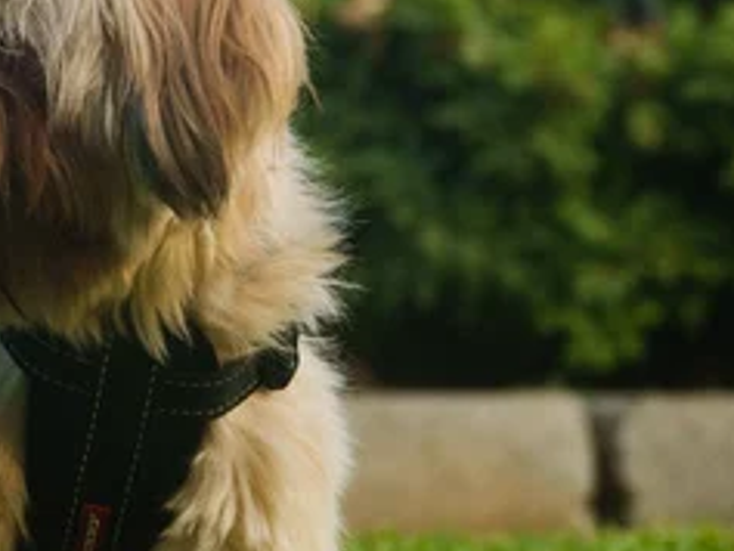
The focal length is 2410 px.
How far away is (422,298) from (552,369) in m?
0.63

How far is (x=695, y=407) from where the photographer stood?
8.04m

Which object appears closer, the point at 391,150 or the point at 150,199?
the point at 150,199

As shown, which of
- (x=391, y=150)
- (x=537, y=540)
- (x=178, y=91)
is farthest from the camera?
(x=391, y=150)

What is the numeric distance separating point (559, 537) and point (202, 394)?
4.10m

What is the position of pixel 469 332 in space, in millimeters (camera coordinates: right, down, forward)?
(378, 213, 9001)

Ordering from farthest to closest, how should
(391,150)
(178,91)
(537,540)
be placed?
(391,150)
(537,540)
(178,91)

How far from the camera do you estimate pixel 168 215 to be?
139 inches

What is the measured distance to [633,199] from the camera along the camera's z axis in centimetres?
894

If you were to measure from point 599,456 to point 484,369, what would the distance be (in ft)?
4.04

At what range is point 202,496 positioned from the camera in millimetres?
3640

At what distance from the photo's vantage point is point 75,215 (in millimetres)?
3444

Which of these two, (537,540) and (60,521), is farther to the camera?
(537,540)

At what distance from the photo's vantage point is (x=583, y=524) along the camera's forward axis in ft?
25.9

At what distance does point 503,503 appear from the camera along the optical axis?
7.83 m

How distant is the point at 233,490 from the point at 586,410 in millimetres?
4478

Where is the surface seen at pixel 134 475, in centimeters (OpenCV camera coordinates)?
(-35, 30, 362)

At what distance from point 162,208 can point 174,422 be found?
35 centimetres

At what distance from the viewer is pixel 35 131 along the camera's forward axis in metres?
3.38

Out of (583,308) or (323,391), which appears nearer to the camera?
(323,391)

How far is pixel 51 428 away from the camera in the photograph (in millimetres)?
3619

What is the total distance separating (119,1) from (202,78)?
16cm

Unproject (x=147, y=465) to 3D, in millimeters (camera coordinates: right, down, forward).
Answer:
(-333, 289, 3633)
